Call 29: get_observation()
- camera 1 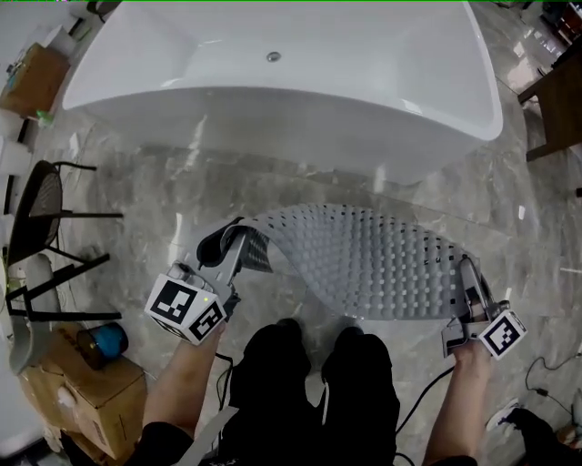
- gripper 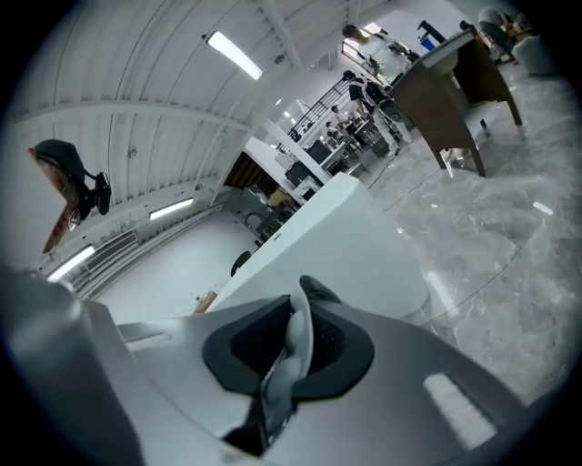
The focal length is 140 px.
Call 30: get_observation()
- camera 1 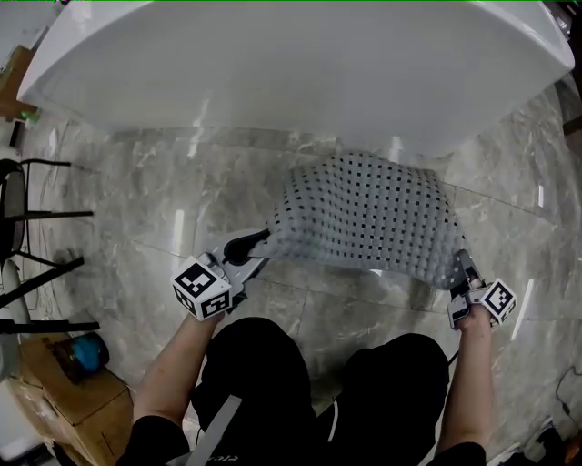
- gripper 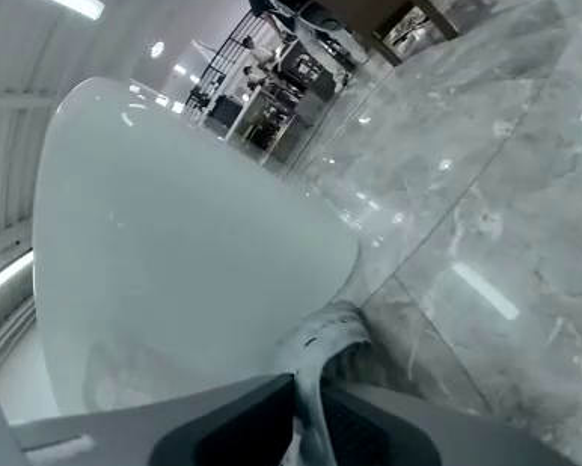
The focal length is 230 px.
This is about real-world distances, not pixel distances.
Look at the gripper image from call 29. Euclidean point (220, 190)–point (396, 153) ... 14.9 feet
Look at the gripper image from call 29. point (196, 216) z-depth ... 11.7 feet
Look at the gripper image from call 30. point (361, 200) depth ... 1.7 feet
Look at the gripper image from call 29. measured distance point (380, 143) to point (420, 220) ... 8.4 feet
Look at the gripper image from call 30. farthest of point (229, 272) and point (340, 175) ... Point (340, 175)
